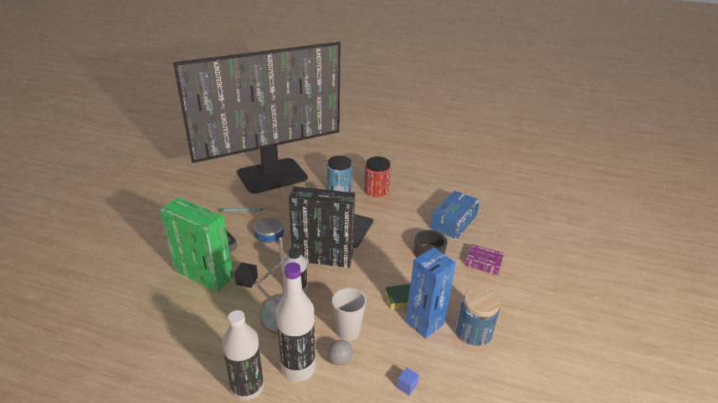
How far does the jar at column 478, row 316 lie from the point of view of this shot, in m? Roughly is fine. Digits only. 1.1
I'd like the distance from the camera to the box at column 429, row 292. Report lengths in m. Roughly is fine. Digits only. 1.1
How far off is the spot at column 276, row 101 from whoever took this picture, in m? Roughly is fine. Digits only. 1.6
I'm checking: the spot at column 341, row 183 further than 3 meters from the camera? Write 1 for yes and 0 for no. 0
Depth estimate for the spot at column 366, row 211, please. Report lengths in m. Roughly is fine. Digits only. 1.6
From where the camera stands, is the spot at column 469, row 306 or the spot at column 505, row 262 closer? spot at column 469, row 306
What's the spatial distance between the jar at column 478, row 316 and the spot at column 366, row 211, in m? Roughly is fine. Digits only. 0.6
How far back from the lens is the spot at column 673, row 366, in m? Roughly is fine. Digits only. 1.1
